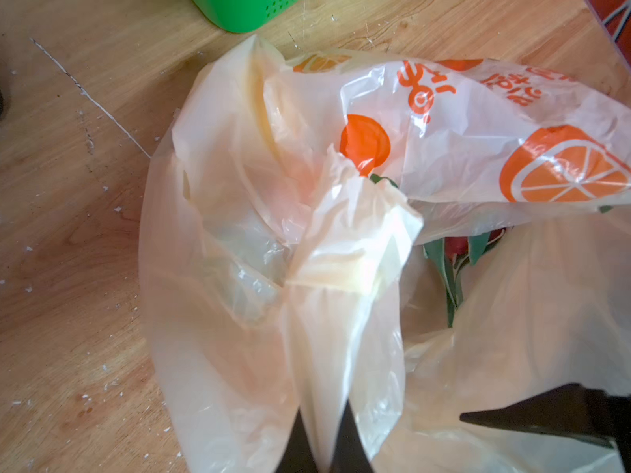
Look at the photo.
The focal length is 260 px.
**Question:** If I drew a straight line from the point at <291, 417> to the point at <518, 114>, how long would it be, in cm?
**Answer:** The point at <291, 417> and the point at <518, 114> sit about 18.5 cm from each other.

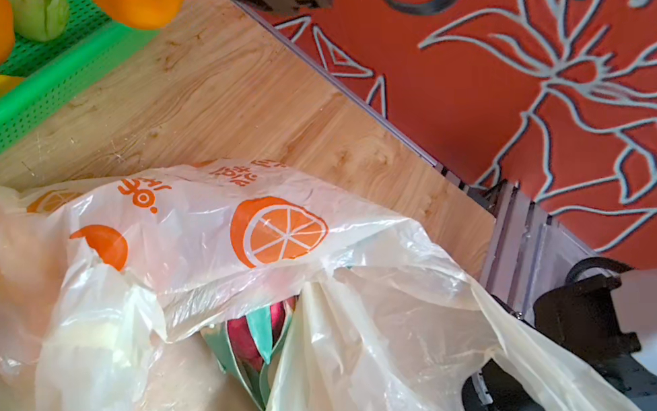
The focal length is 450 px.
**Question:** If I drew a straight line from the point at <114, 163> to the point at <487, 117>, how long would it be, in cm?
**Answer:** The point at <114, 163> and the point at <487, 117> sit about 50.9 cm from each other.

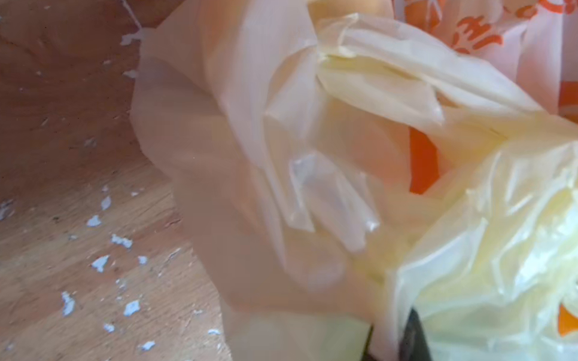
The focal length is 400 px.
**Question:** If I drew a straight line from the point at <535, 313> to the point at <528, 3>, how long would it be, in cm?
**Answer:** The point at <535, 313> and the point at <528, 3> sit about 9.6 cm from each other.

